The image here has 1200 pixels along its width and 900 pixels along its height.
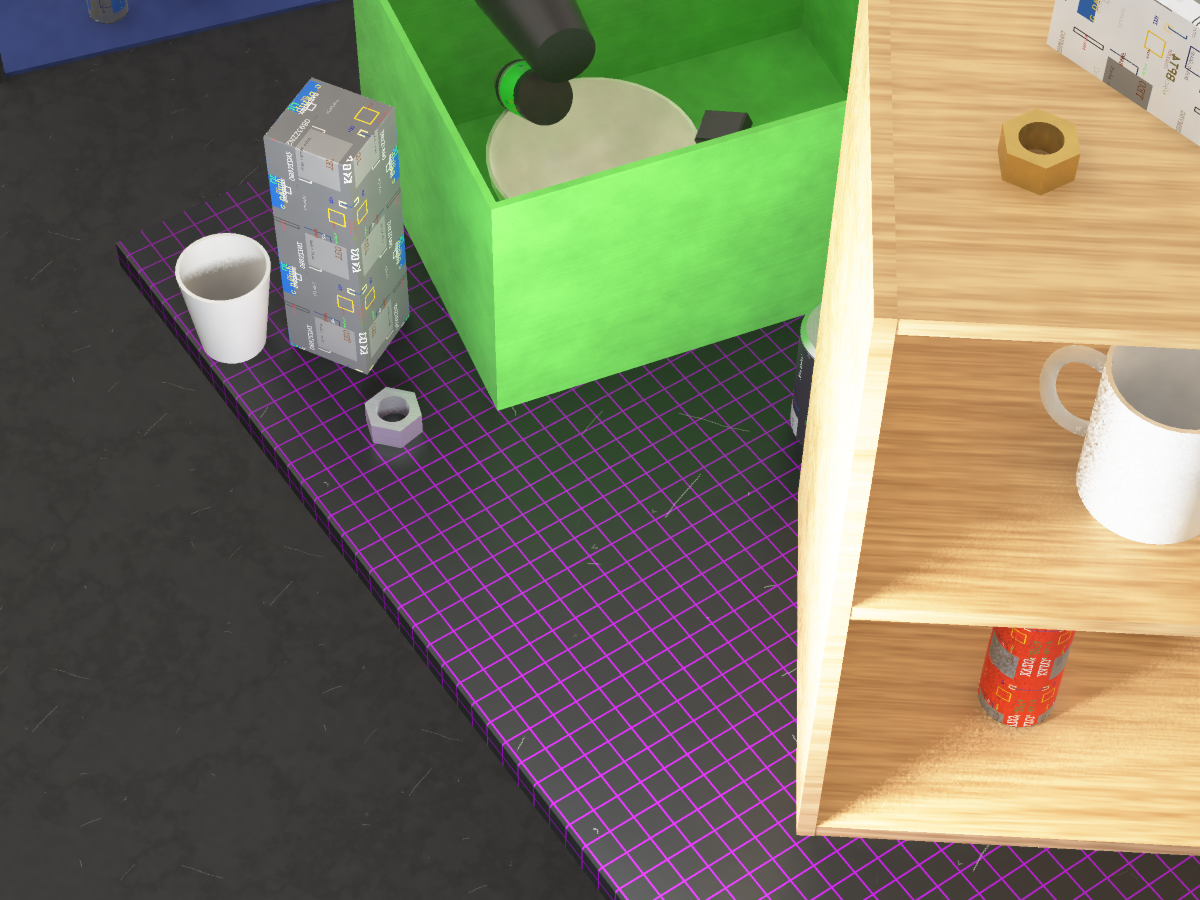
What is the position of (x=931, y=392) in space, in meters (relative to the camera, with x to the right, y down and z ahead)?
(0.207, -0.036, 1.575)

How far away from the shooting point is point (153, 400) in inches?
118.73

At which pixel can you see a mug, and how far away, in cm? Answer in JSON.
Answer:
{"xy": [1132, 449], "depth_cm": 145.0}

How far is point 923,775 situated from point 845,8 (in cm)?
68.6

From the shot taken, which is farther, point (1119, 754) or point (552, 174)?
point (552, 174)

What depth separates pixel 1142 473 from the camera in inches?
57.44

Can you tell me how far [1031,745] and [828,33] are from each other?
0.687m

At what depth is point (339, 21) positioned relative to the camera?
3.428m

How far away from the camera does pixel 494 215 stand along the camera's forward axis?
1.740 metres

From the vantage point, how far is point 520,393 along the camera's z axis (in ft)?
6.242

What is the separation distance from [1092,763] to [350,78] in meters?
1.916

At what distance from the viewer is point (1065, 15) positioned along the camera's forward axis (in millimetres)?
1372

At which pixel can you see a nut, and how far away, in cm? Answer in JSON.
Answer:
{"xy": [390, 406], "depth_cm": 189.7}

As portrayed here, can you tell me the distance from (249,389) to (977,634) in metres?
0.579

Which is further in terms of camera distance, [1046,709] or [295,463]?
[295,463]

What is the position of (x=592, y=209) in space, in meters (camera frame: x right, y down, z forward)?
(-0.005, -0.169, 1.776)

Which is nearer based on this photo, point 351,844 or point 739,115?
point 739,115

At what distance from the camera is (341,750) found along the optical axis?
8.924ft

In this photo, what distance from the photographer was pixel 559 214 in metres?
1.766
